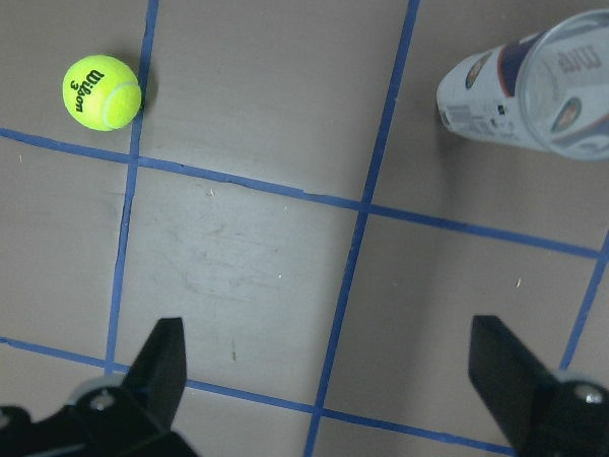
Determine if the tennis ball @ (103, 96) is positioned left of the end effector. Yes or no?
Answer:
Yes.
how much further forward from the jaw tips to the tennis ball @ (103, 96)
(in millimeters) Number only.
Answer:
262
On the wrist camera, does the arm need to shift up or down to be pointed dead at the tennis ball @ (103, 96)?
Answer:
up
